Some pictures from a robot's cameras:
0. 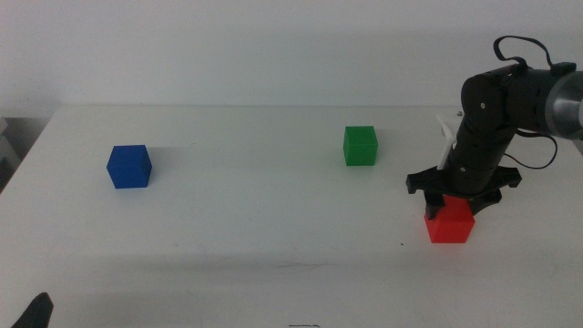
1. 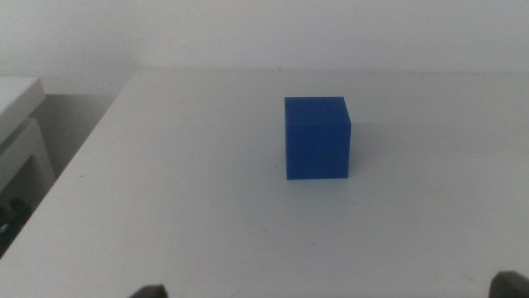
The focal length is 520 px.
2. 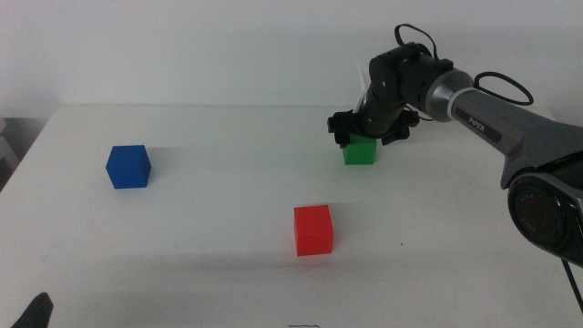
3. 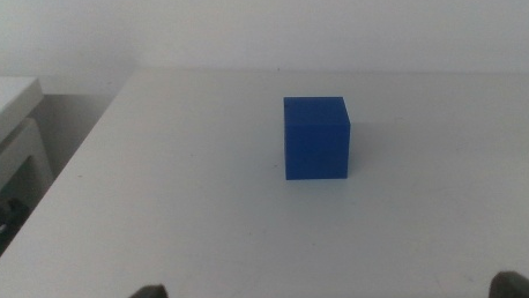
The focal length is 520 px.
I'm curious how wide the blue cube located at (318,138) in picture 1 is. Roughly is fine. ~0.05 metres
